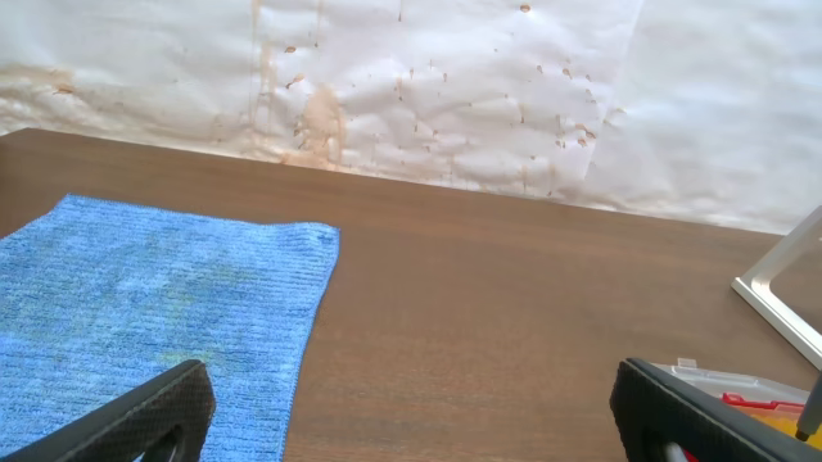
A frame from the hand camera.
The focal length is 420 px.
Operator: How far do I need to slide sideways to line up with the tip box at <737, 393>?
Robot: right: 25.9 cm
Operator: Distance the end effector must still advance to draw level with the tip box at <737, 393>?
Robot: ~18.5 cm
